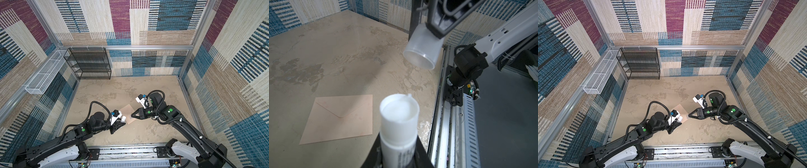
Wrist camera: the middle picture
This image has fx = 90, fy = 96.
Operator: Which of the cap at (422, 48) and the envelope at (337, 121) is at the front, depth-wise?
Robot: cap
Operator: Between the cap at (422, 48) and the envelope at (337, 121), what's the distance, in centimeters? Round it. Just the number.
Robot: 29
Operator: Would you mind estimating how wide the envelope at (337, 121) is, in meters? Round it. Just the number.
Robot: 0.11
